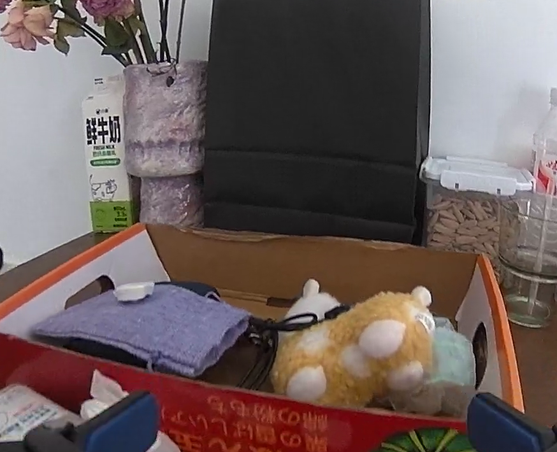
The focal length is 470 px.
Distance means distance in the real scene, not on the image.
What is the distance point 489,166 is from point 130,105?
0.449 meters

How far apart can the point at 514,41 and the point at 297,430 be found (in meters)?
0.512

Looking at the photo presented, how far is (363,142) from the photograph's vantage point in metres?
0.488

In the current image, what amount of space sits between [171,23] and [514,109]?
47.8 centimetres

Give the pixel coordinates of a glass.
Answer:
[536,270]

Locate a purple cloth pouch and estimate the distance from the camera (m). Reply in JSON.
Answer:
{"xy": [148, 326], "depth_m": 0.293}

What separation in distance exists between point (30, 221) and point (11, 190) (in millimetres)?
93

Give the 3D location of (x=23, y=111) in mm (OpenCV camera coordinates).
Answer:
(-530, -252, 867)

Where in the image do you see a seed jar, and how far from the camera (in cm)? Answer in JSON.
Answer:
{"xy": [470, 206], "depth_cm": 45.8}

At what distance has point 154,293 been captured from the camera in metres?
0.341

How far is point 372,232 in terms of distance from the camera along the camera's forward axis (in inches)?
19.95

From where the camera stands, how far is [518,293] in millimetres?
396

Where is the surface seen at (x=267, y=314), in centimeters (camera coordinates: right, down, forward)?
(-1.1, 8.1, 42.6)

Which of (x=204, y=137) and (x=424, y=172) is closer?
(x=424, y=172)

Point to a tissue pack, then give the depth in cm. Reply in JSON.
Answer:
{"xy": [8, 412], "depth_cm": 22.4}

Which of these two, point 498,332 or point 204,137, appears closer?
point 498,332

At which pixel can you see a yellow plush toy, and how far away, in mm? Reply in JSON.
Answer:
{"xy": [357, 349], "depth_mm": 251}

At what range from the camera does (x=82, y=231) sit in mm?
874

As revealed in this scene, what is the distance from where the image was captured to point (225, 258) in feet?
1.494

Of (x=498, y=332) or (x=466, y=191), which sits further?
(x=466, y=191)

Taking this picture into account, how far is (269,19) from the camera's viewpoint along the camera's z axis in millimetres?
505

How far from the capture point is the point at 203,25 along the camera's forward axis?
648 millimetres
